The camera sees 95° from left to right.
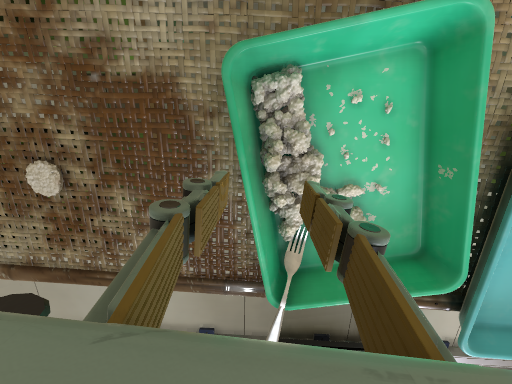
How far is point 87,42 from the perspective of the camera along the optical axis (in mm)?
295

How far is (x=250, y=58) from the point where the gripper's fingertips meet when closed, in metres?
0.158

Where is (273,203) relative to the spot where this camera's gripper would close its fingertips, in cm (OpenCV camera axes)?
(1.6, 0.8, 12.0)

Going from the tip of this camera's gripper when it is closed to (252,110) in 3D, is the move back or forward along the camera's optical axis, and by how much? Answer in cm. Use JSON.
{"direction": "forward", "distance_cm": 9.5}

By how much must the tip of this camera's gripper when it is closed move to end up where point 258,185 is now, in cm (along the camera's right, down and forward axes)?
(-0.5, -1.6, 9.9)

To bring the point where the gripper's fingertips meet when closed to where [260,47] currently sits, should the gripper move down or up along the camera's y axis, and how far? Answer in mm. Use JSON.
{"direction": "up", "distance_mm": 151}

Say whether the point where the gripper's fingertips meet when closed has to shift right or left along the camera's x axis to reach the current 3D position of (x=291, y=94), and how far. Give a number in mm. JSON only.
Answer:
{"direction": "right", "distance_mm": 34}

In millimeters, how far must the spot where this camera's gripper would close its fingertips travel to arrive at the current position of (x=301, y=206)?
40

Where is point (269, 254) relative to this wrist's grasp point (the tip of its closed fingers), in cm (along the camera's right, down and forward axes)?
(1.1, 7.8, 12.3)

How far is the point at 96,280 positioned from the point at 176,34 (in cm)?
39.9

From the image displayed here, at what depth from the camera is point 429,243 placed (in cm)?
33.5

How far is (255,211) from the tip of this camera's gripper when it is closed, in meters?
0.087

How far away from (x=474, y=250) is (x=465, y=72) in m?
0.271

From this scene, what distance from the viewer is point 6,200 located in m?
0.368

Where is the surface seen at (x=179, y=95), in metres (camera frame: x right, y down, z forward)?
(-0.101, -0.127, 0.310)

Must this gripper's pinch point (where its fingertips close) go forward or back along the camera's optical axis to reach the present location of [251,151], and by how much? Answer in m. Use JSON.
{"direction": "forward", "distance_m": 0.084}

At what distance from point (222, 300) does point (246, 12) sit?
872mm

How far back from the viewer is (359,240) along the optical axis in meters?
0.116

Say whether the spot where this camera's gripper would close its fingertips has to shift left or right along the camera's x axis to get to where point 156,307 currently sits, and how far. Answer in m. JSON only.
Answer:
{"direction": "left", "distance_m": 0.043}

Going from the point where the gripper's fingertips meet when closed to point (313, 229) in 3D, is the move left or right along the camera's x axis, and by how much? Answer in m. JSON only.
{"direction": "right", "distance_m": 0.034}
